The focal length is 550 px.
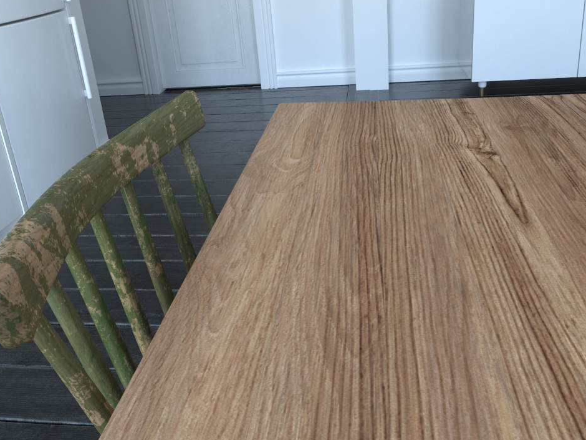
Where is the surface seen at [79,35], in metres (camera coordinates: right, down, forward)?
(-1.02, -0.87, 2.52)

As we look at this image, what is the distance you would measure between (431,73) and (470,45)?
551 millimetres

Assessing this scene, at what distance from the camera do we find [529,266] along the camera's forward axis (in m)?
0.51

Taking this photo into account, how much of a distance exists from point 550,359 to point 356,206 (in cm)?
28

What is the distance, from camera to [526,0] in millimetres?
3004

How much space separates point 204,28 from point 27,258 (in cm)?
382

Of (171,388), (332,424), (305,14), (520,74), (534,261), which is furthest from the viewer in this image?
(305,14)

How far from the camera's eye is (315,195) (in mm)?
666

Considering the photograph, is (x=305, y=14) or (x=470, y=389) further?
(x=305, y=14)

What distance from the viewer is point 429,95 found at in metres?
3.49

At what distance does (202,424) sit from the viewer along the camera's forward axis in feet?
1.23

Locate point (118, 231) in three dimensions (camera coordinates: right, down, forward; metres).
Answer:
(-0.69, 0.04, 2.18)

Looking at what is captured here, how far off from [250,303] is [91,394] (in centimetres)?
14

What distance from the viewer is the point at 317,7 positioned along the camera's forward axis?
369 cm

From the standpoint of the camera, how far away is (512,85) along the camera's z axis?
3.56 metres

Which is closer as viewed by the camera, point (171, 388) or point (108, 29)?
point (171, 388)

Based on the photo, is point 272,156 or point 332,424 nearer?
point 332,424

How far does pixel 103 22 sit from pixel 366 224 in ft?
12.9

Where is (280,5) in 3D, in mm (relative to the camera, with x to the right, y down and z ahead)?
(-90, -1501, 3715)

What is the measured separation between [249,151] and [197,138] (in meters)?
0.43

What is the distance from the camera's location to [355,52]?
3615mm

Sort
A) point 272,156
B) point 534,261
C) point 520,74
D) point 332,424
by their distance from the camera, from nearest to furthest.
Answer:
point 332,424 < point 534,261 < point 272,156 < point 520,74

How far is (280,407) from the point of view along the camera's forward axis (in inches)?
15.1
